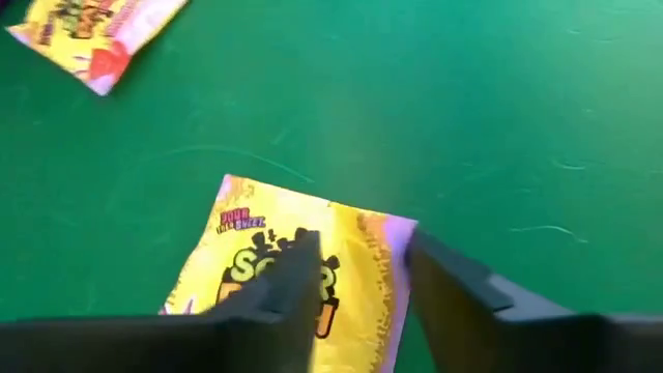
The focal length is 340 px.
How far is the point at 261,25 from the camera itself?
0.156 meters

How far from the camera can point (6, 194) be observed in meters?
0.161

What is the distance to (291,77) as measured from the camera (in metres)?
0.144

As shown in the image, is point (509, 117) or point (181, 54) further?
point (181, 54)

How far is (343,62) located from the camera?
0.459 ft

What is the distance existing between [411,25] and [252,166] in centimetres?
8.7

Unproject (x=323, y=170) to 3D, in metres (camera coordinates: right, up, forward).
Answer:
(-0.005, 0.006, 0.128)

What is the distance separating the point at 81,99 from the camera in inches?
6.65

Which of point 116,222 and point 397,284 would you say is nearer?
point 397,284

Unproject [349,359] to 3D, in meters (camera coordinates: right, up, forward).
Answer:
(0.004, -0.051, 0.099)

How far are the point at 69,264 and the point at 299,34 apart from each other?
14.0 centimetres

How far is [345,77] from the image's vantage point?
138 mm

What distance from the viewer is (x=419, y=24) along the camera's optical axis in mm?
137

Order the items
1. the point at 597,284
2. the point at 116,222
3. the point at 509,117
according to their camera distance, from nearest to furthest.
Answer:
the point at 597,284, the point at 509,117, the point at 116,222

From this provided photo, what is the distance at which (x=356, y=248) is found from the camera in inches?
4.11

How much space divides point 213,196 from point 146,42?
0.097 metres

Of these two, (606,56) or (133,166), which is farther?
(133,166)

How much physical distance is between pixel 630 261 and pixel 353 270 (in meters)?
0.081

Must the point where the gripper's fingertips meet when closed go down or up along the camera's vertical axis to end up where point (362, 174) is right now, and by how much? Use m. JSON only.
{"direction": "up", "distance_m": 0.023}

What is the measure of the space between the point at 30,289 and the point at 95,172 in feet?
0.182

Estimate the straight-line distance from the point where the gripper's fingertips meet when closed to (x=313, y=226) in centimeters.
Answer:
1.9

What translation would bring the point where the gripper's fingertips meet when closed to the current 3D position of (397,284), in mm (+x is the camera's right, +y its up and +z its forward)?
(8, -11, -8)

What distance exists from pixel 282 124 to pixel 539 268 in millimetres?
105

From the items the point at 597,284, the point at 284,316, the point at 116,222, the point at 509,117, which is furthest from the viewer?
the point at 116,222

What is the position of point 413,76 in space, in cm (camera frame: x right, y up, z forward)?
(3.0, 4.3, 13.1)

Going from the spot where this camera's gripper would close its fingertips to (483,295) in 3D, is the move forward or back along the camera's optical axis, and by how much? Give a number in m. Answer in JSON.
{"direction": "back", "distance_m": 0.045}

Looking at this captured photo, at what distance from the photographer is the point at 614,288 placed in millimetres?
97
